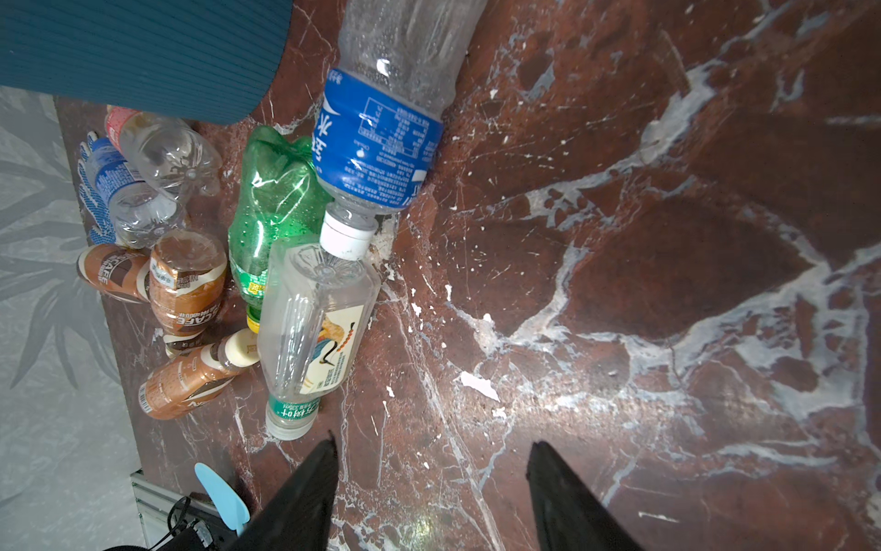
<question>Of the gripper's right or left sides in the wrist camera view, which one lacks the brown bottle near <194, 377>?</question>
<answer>right</answer>
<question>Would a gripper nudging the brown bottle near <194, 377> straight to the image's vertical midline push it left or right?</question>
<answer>right</answer>
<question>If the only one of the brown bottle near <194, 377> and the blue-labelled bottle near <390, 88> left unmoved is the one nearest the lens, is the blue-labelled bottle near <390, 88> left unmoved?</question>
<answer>yes</answer>
